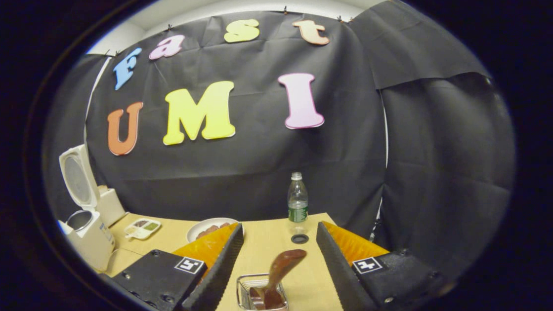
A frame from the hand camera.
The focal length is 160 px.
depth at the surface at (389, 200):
636 mm
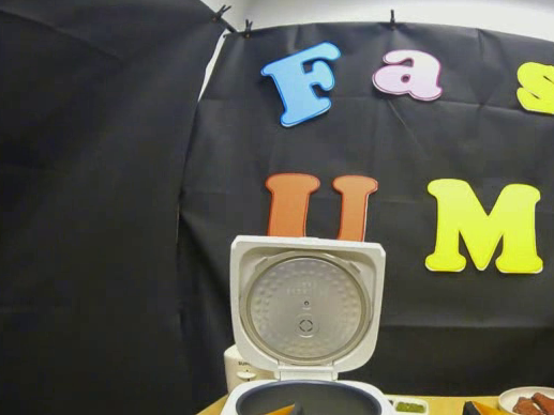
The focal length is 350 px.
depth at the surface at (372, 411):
362 mm
